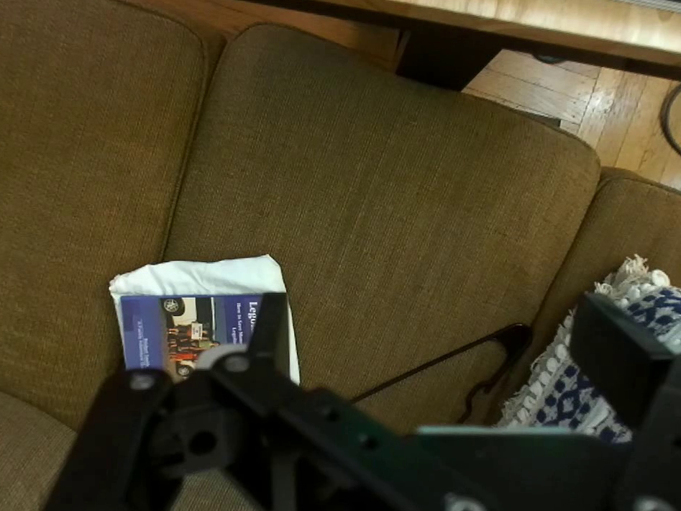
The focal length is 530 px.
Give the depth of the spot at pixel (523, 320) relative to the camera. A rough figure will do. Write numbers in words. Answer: Seventy-five centimetres.
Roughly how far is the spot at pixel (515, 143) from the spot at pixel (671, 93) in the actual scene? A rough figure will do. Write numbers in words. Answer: Sixty-seven centimetres.
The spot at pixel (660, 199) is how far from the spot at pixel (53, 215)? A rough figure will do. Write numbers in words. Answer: Eighty-three centimetres.
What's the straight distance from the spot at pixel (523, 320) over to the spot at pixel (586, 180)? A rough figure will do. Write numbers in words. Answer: Twenty-one centimetres.
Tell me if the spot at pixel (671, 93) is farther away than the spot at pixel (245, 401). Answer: Yes.
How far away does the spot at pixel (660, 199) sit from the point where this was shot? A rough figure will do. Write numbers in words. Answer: Seventy-two centimetres.
